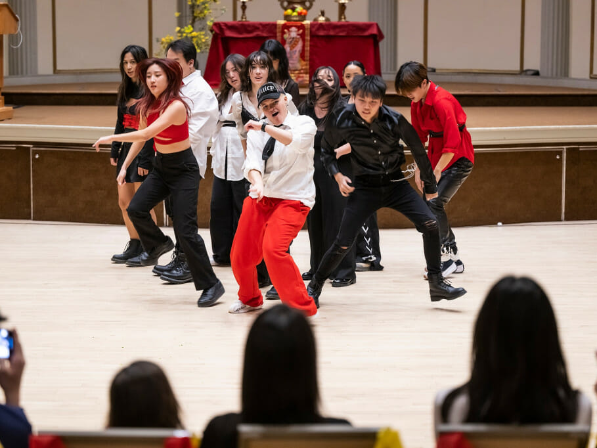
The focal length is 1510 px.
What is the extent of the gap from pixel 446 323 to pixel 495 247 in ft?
10.6

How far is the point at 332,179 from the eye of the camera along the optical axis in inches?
354

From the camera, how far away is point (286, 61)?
30.8 ft

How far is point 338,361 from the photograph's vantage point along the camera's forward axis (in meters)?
6.76

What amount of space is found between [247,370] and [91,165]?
366 inches

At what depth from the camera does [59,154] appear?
12.3 m

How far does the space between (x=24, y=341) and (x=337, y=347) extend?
1.50m

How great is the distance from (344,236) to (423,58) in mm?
13550

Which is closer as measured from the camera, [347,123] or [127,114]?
[347,123]

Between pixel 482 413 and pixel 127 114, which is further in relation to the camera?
pixel 127 114

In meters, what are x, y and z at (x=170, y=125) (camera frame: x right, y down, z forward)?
(-0.69, -0.53, 8.16)

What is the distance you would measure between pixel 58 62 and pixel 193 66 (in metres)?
11.4

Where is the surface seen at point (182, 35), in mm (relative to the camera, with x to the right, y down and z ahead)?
(-1497, -2437, 19577)

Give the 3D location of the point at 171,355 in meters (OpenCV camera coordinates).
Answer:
(-0.58, 0.60, 6.93)

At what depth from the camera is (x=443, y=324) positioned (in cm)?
775

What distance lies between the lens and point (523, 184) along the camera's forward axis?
1238cm

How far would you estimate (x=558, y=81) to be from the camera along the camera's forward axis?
19.8m

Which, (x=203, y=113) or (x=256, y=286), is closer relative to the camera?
(x=256, y=286)

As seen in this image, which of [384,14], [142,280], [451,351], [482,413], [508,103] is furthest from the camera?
[384,14]

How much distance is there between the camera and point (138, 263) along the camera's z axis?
1000 cm

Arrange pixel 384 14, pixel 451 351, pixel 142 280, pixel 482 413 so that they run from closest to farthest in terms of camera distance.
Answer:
pixel 482 413
pixel 451 351
pixel 142 280
pixel 384 14

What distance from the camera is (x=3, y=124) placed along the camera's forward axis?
1230 centimetres

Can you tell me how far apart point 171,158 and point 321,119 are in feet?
3.64
